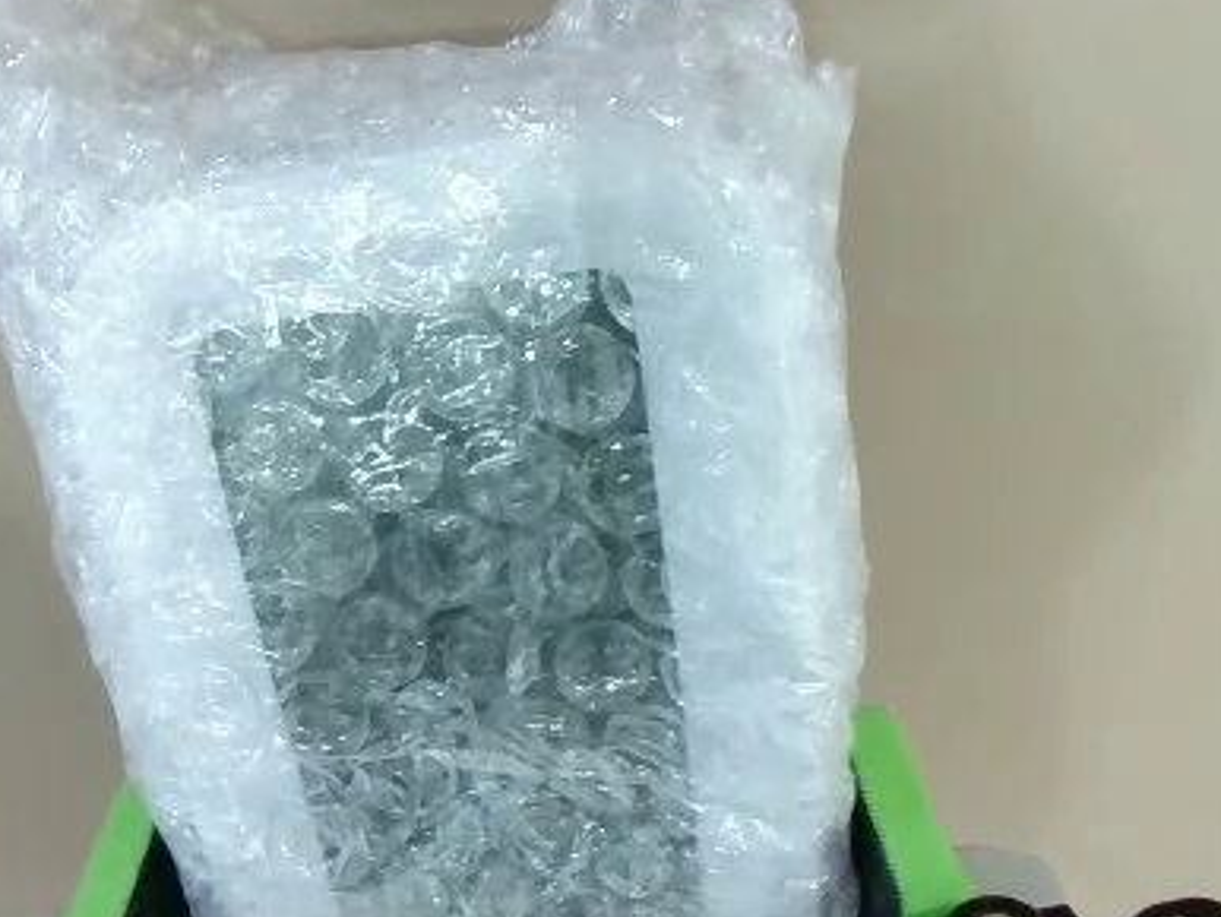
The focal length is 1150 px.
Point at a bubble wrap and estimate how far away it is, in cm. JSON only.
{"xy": [428, 358], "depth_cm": 10.1}
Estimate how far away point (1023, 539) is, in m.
0.162
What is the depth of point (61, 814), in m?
0.182
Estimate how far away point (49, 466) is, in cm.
10.9
